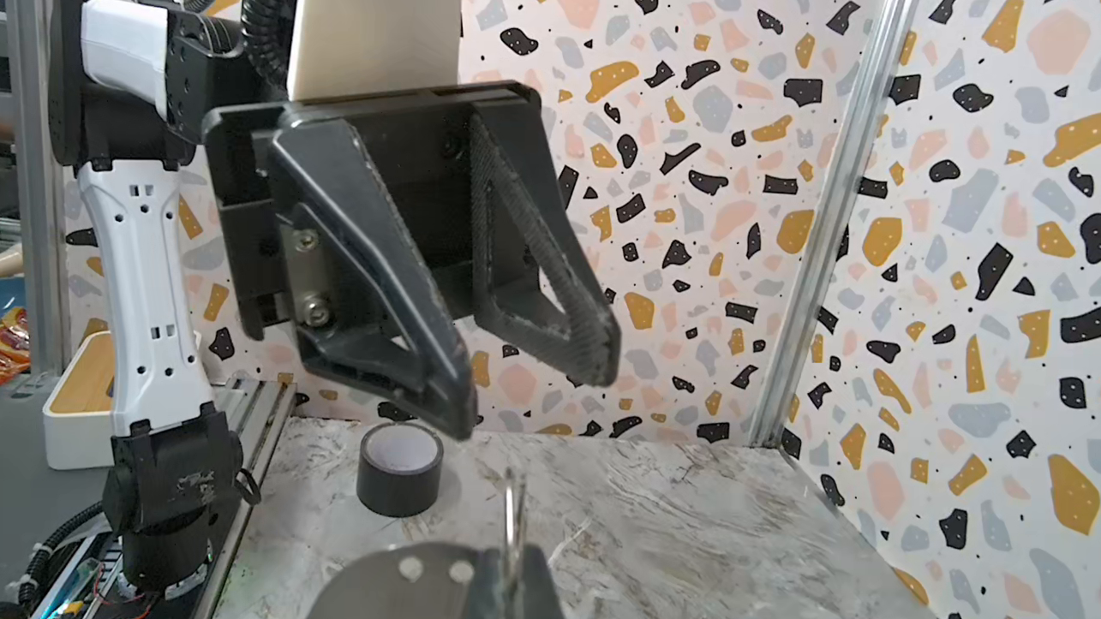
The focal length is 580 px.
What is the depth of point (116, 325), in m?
0.44
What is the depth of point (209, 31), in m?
0.26
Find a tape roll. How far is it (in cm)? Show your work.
Location: (401, 451)
Edges: (359, 465), (440, 473)
Size in pixels = √((440 − 359)² + (473 − 465)²) = 81 px
Physical size ≈ 8.6 cm
Depth = focal length × physical size ÷ size in pixels = 580 × 8.6 ÷ 81 = 61.6 cm
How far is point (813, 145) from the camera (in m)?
0.82
